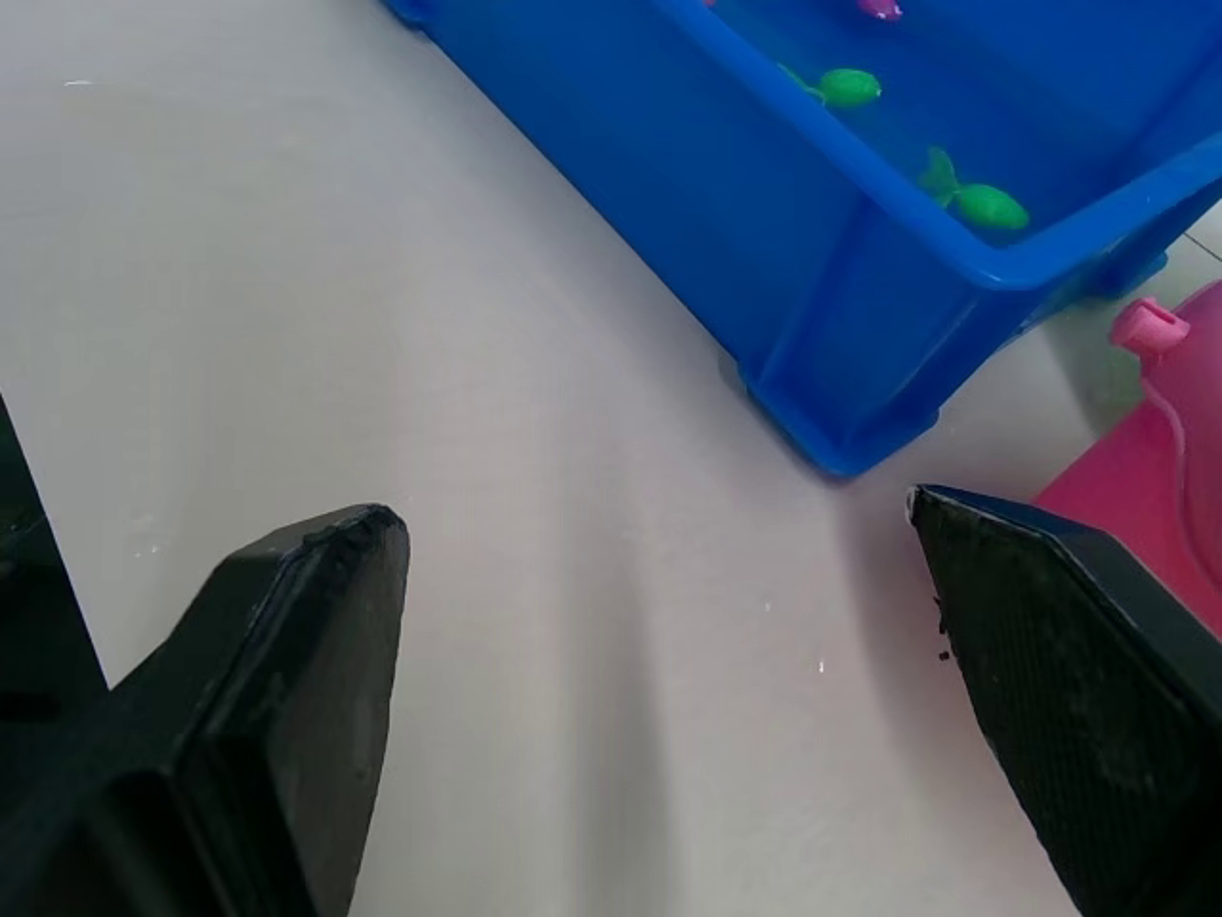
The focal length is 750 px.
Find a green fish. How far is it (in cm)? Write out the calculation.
Position in the image: (982, 205)
Endpoints: (929, 169), (1018, 230)
Apparent size = √((1018 - 929)² + (230 - 169)²) = 108 px
True size ≈ 4.2 cm
Depth = focal length × true size / apparent size = 750 × 4.2 / 108 = 29.2 cm
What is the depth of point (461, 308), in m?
0.230
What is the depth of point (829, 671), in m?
0.183
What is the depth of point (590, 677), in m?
0.175
